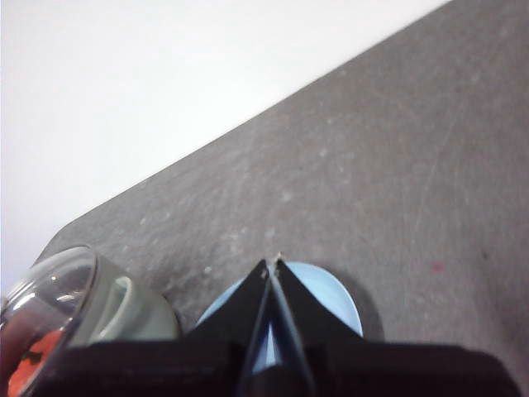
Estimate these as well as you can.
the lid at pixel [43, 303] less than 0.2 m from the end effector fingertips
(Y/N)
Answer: N
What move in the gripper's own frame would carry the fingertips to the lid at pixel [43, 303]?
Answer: 0.272 m to the left, then 0.209 m down, then 0.257 m forward
